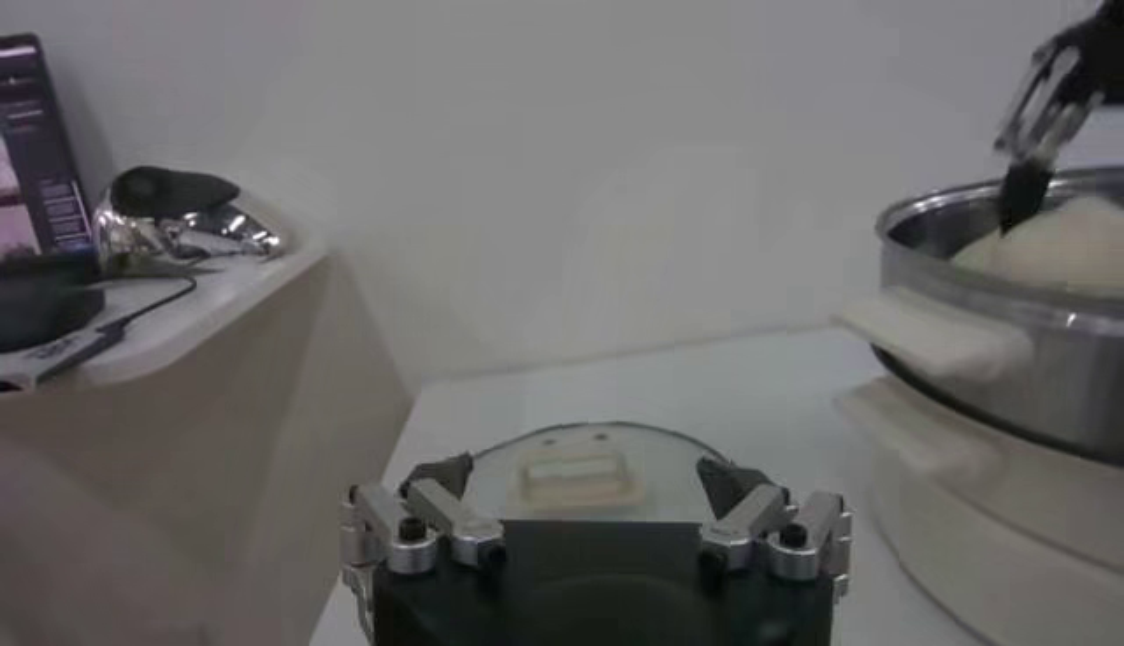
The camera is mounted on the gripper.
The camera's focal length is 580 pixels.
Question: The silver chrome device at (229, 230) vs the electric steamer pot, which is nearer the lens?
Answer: electric steamer pot

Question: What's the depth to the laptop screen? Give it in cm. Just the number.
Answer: 63.2

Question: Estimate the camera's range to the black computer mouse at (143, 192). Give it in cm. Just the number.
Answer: 58.8

